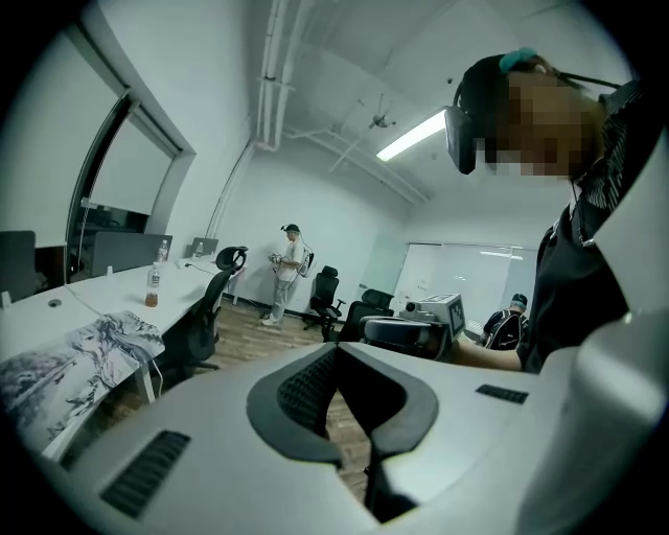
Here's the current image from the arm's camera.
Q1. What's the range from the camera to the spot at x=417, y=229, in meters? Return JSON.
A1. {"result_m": 3.345}

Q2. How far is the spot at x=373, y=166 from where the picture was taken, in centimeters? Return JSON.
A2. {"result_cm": 284.7}

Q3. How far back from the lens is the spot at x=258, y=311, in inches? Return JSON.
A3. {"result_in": 102.1}

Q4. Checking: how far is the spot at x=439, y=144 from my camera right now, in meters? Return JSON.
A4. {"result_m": 1.826}

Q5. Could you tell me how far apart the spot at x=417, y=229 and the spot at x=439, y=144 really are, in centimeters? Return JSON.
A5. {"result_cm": 186.2}

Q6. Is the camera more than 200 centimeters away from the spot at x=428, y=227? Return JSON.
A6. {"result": true}

